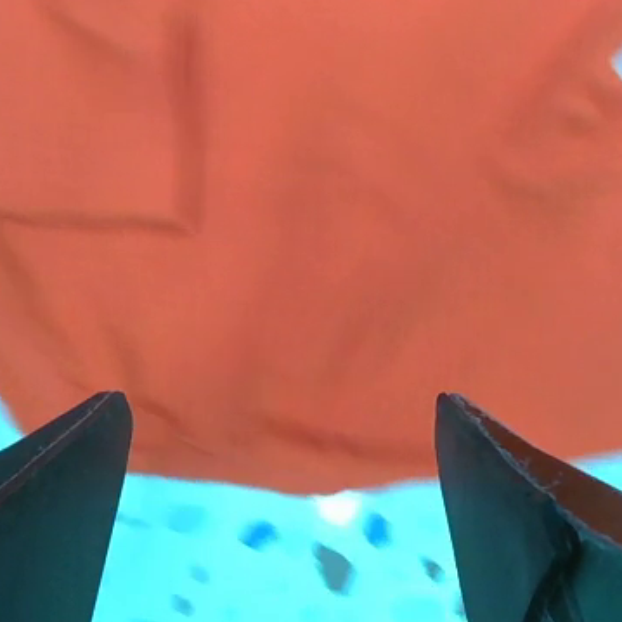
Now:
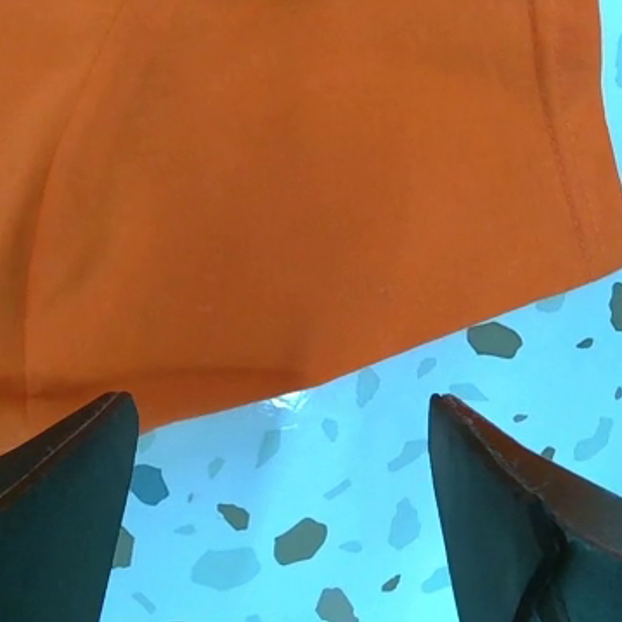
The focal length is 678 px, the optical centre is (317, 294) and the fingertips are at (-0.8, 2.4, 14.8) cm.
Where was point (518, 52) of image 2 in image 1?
out of view
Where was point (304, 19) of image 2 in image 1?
[563, 229]
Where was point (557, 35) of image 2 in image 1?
out of view
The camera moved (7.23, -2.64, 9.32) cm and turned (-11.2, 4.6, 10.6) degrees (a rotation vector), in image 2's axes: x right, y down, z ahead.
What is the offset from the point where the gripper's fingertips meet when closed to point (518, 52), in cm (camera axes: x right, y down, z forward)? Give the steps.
Match in image 1: out of view, so can't triangulate
Depth by eye: about 20.4 cm
Right of the camera = (x - centre x) * depth / focal length = (518 - 317) * 20.4 / 678 = 6.0 cm
Down from the camera = (y - centre y) * depth / focal length = (52 - 294) * 20.4 / 678 = -7.3 cm
From the fingertips = (right, down, depth) - fingertips = (6.0, -7.3, 20.4) - (-0.8, 2.4, 14.8) = (6.8, -9.7, 5.6) cm
Between the fingers? no
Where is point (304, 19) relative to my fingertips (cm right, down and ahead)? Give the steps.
Match in image 1: (563, 229)
Lens distortion: small
With the camera's turn undone = (563, 229) rotated by (11.2, -4.6, -10.6) degrees = (484, 54)
Disparity in x = 484 - 304 = 180 px
Pixels from centre = 484 - 317 = 167 px
Depth = (focal length * move right - pixels from centre * move ahead) / disparity = (678 * 7.23 - 167 * 9.32) / 180 = (4901.94 - 1556.44) / 180 = 3345.5 / 180 = 18.6 cm
Right of the camera = (x - centre x) * depth / focal length = (304 - 317) * 18.6 / 678 = -0.4 cm
Down from the camera = (y - centre y) * depth / focal length = (19 - 294) * 18.6 / 678 = -7.5 cm
From the fingertips = (right, down, depth) - fingertips = (-0.4, -7.5, 18.6) - (-0.8, 2.4, 14.8) = (0.4, -9.9, 3.8) cm
Between the fingers? no
